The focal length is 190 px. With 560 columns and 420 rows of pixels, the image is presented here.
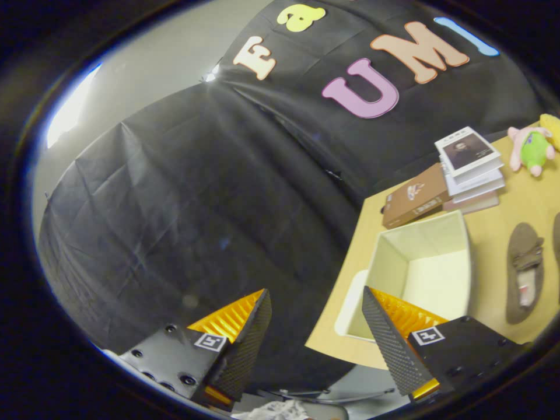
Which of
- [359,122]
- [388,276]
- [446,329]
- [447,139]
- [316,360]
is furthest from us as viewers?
[359,122]

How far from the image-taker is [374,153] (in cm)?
85.1

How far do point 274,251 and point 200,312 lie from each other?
1.392 feet

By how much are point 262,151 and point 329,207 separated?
47.9 cm

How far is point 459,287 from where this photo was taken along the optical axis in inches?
9.14

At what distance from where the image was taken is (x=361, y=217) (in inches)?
33.97

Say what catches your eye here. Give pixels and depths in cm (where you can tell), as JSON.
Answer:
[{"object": "brown carton", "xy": [414, 201], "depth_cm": 50.3}, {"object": "yellow table", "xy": [528, 198]}, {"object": "white storage box", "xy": [394, 262], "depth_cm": 38.5}, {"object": "plush toy", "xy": [536, 146]}]

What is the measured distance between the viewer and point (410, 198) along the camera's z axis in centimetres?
53.3

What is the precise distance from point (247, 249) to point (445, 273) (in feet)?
2.210

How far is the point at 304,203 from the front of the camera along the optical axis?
0.932 meters

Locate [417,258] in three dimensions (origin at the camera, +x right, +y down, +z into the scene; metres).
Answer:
(0.357, 0.146, 0.393)

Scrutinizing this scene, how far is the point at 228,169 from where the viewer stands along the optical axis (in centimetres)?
82.1

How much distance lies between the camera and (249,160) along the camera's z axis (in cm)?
87.6

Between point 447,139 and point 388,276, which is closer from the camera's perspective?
point 388,276

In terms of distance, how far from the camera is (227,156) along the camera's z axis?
83.7cm

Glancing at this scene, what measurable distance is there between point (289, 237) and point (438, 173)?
26.13 inches

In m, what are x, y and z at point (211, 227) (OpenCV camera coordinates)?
(-0.270, 0.073, 0.712)

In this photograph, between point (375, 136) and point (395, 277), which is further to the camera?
point (375, 136)
